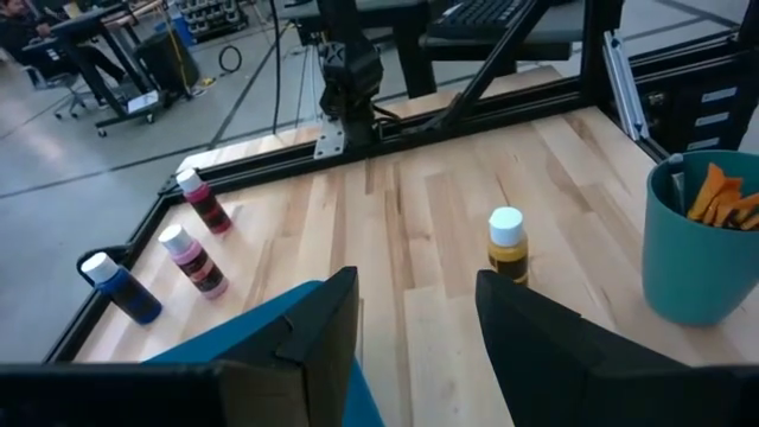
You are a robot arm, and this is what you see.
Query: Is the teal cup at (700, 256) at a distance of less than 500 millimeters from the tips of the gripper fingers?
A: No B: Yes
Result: B
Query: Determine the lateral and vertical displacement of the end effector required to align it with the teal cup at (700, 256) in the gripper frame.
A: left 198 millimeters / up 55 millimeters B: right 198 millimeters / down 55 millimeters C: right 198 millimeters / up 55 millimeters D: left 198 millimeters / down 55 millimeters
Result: B
